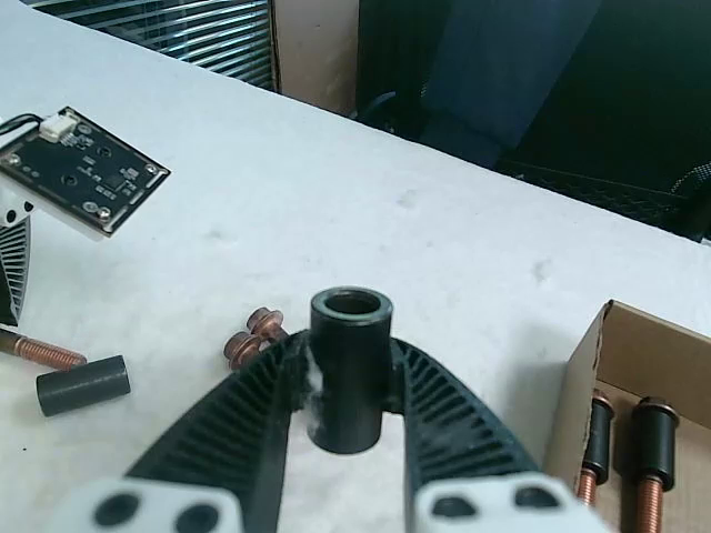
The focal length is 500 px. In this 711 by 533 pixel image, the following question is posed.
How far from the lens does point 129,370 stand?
237 millimetres

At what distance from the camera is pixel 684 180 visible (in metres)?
0.619

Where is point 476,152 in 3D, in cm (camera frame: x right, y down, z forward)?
(10.7, -11.1, 48.6)

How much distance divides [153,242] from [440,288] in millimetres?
181

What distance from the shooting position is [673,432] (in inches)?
9.46

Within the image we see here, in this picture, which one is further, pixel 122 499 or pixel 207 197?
pixel 207 197

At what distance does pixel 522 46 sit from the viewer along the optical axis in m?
0.435

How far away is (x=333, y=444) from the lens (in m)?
0.128

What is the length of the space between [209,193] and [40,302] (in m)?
0.134

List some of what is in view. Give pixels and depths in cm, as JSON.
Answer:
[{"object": "upright sleeve", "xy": [352, 322], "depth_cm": 11.8}]

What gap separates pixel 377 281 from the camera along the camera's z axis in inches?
12.36

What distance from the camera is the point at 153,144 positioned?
1.307 feet

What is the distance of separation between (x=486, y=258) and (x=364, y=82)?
4.662 feet

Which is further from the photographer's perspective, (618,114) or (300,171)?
(618,114)

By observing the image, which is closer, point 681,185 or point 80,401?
point 80,401

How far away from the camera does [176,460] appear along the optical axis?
3.38 inches

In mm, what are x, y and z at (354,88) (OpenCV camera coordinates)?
(-36, -584, 1639)

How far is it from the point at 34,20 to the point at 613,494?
71.1cm
